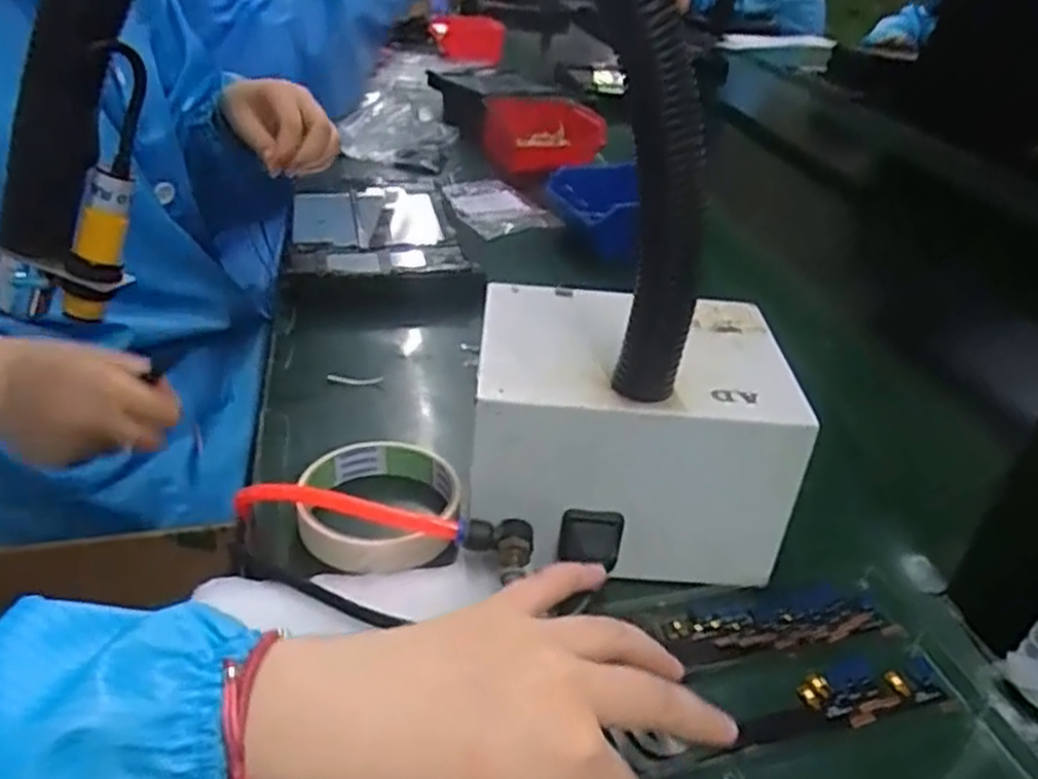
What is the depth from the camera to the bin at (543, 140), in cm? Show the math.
Opposite edges: (482, 135), (606, 135)
Physical size parallel to the image plane ≈ 16.4 cm
Size in the image = 606 − 482 = 124 px
Focal length ≈ 800 px
Distance from the camera = focal length × physical size ÷ size in the image = 800 × 16.4 ÷ 124 = 105.8 cm
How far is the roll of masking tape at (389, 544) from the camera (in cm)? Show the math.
Opposite edges: (295, 507), (459, 507)
Physical size parallel to the image plane ≈ 8.9 cm
Size in the image = 459 − 295 = 164 px
Distance from the camera = focal length × physical size ÷ size in the image = 800 × 8.9 ÷ 164 = 43.4 cm
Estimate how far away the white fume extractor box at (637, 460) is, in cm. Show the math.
Opposite edges: (473, 428), (820, 428)
Physical size parallel to the image plane ≈ 18.7 cm
Size in the image = 820 − 473 = 347 px
Distance from the camera = focal length × physical size ÷ size in the image = 800 × 18.7 ÷ 347 = 43.1 cm
